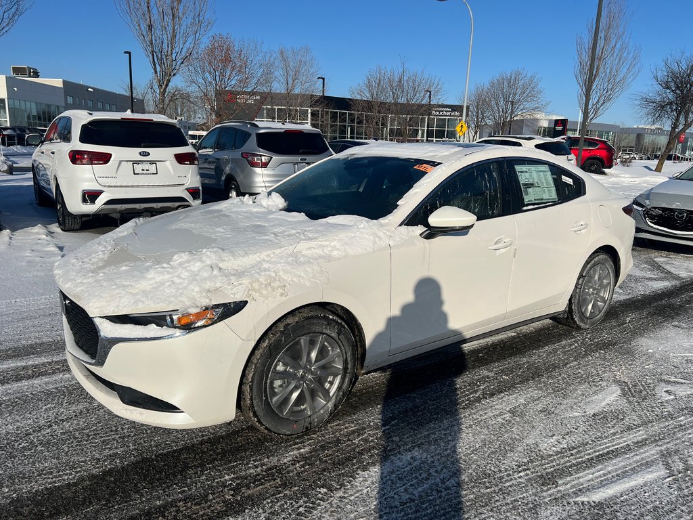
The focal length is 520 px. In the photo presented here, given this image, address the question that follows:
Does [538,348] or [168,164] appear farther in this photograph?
[168,164]

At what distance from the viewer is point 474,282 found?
3.75 metres

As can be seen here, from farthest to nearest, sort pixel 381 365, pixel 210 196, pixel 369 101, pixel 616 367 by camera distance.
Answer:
pixel 369 101 → pixel 210 196 → pixel 616 367 → pixel 381 365

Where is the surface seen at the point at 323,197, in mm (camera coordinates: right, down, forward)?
(-176, -486, 4066)

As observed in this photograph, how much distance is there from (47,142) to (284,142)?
4.11 m

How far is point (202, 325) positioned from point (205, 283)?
0.21m

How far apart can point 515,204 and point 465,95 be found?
2668 centimetres

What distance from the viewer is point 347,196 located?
3.94m

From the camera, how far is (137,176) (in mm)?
7617

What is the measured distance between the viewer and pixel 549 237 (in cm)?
427

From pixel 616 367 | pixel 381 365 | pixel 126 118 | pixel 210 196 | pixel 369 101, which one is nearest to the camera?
pixel 381 365

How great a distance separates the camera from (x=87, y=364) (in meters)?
2.79

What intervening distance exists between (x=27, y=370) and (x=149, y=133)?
4981 mm

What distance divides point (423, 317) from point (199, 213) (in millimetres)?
1842

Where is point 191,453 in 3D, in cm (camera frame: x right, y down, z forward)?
(-86, 108, 292)

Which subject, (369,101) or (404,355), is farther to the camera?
(369,101)

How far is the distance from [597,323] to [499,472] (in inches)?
113

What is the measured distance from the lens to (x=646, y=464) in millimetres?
2922

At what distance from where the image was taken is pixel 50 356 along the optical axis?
13.4ft

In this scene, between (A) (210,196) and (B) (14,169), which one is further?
(B) (14,169)

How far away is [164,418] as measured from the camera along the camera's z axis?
8.70 ft

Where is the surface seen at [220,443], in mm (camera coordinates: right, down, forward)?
(-729, 1061, 3025)

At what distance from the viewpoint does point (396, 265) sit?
10.7 ft
